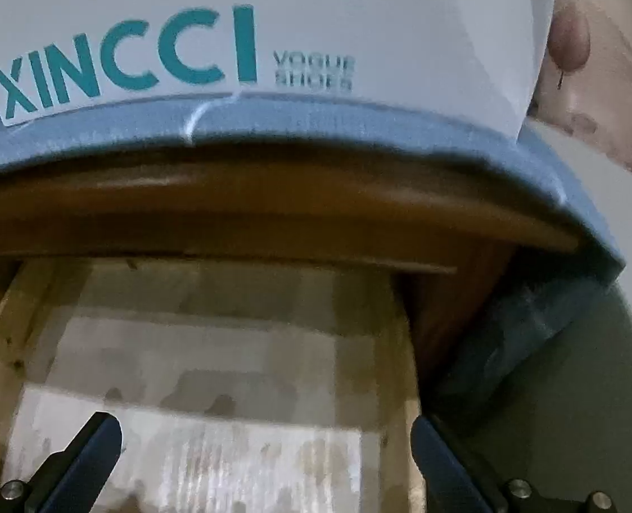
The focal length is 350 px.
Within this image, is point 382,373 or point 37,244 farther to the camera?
point 382,373

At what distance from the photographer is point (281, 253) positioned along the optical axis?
0.18 meters

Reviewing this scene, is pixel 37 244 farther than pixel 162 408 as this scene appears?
No

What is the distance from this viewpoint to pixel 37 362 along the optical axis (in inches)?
10.18

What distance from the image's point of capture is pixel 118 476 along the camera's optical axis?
20.6cm

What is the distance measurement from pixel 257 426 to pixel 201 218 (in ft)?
0.59

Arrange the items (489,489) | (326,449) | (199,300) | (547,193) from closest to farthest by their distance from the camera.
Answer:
1. (489,489)
2. (547,193)
3. (326,449)
4. (199,300)

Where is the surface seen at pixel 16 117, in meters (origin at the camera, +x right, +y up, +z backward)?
(-0.165, 0.092, -0.132)

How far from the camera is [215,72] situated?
5.13 inches

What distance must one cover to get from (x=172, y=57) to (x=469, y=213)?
0.449ft

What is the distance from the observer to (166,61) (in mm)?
125

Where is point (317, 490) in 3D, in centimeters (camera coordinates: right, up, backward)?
(0.7, -17.8, -22.3)

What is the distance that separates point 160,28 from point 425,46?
0.11 m

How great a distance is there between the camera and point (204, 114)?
11.1 cm

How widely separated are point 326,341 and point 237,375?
8.9cm

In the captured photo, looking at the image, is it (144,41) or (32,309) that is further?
(32,309)

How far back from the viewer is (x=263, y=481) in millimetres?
224

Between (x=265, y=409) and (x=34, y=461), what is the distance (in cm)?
22.8

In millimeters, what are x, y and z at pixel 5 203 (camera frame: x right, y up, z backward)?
(-143, 34, -114)

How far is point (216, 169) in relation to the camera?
11.6 centimetres

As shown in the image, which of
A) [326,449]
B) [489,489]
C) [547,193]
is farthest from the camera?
[326,449]

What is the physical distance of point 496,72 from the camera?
0.12m

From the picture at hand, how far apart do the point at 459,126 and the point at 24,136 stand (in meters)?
0.19
